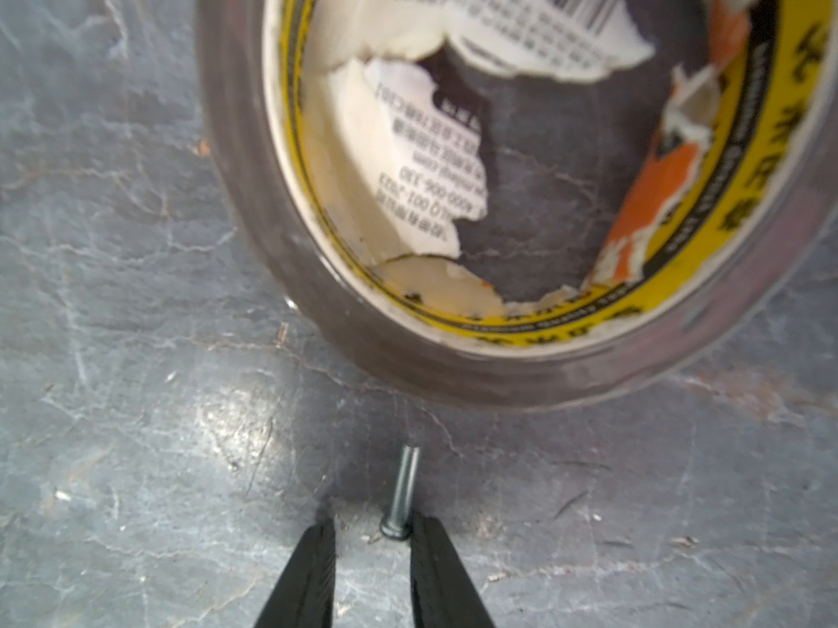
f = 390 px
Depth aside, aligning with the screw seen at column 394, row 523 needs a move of 0.5 centimetres to the right and 0.4 centimetres up.
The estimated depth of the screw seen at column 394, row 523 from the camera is 9.8 centimetres.
